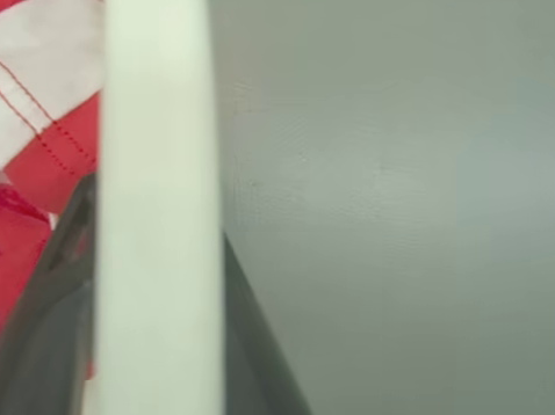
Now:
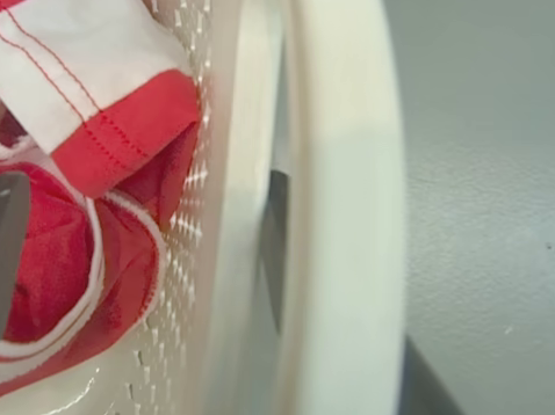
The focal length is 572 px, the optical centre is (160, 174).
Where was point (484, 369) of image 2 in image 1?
[412, 2]
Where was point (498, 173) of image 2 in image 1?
out of view
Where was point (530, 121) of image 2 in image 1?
out of view
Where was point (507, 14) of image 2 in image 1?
out of view
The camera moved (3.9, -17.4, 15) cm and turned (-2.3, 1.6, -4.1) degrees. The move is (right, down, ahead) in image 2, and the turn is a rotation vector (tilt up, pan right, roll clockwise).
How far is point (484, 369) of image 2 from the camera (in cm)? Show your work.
In image 1: (412, 2)
Lens distortion: small
Without the rotation = (412, 2) rotated by (2.3, -1.6, 4.1) degrees = (409, -3)
Parallax in y = -3 − 369 = -372 px
Pixels from centre = -3 − 174 = -177 px
Depth = (focal length × move down − pixels from centre × move ahead) ÷ parallax = (572 × (-17.4) − (-177) × 15) ÷ (-372) = (-9952.8 − (-2655)) ÷ (-372) = -7297.8 ÷ (-372) = 19.6 cm
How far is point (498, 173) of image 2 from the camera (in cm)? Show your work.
In image 1: out of view, so can't triangulate
Estimated depth ≈ 19.8 cm
